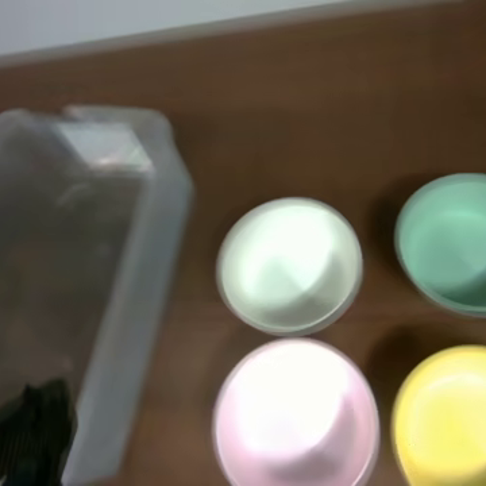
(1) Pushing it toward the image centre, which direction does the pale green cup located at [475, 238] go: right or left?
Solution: left
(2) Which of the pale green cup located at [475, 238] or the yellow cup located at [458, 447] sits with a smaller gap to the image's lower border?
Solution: the yellow cup
